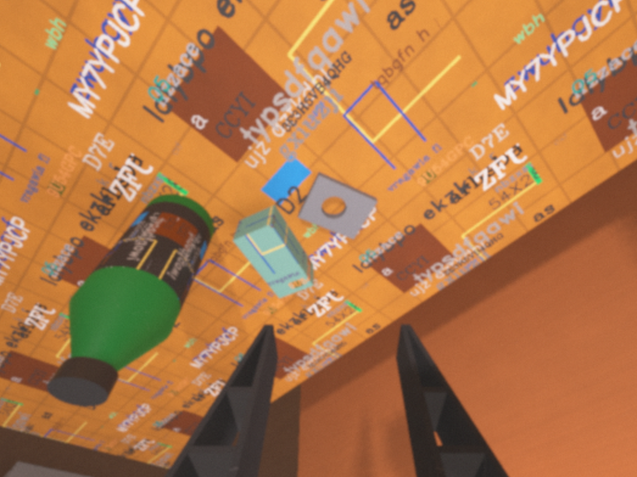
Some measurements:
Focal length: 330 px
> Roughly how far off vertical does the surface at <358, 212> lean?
90°.
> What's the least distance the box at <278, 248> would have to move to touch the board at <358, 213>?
1.5 centimetres.
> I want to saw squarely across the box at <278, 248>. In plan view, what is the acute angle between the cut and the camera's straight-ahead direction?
64°.
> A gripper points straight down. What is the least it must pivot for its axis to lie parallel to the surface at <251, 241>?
89°.
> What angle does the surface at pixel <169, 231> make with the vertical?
0°.
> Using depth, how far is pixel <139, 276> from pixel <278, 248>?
11.7 centimetres.
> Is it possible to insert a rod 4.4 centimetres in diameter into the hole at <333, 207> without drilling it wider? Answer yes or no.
No.
